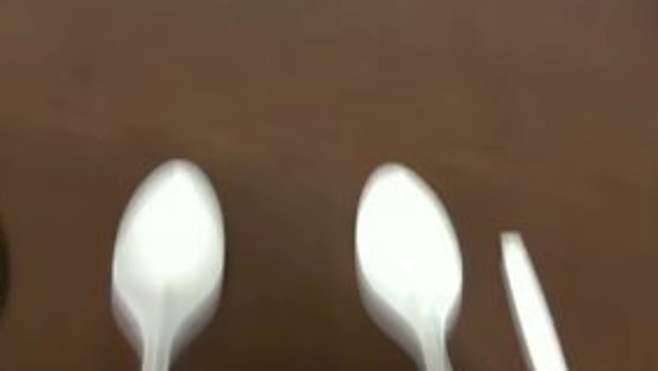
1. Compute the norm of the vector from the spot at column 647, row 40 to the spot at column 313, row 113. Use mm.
About 194 mm.
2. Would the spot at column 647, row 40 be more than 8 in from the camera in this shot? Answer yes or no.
Yes.
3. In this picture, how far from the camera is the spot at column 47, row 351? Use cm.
About 24.4 cm.
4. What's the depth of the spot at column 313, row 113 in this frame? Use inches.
About 13.1 in.
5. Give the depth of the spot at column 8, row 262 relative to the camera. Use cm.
About 26.5 cm.
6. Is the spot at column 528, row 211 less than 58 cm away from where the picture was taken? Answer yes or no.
Yes.
